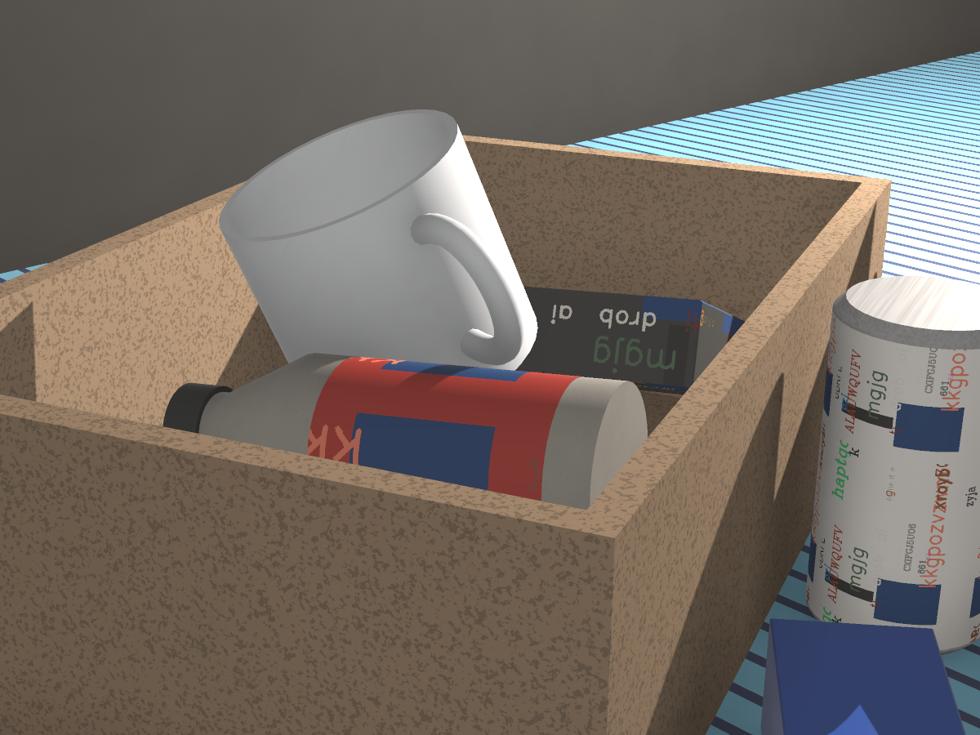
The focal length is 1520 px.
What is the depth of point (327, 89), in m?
1.081
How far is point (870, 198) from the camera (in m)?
0.654
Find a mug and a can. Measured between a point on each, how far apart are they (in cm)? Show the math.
Mug: at (381, 248), depth ≈ 50.1 cm
Can: at (901, 461), depth ≈ 50.7 cm
Offset in the image plane ≈ 18.6 cm
Depth offset = 50.7 − 50.1 = 0.6 cm
Distance = √(offset in the image plane² + depth offset²) = √(18.6² + 0.6²) = 18.6 cm
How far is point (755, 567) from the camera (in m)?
0.526
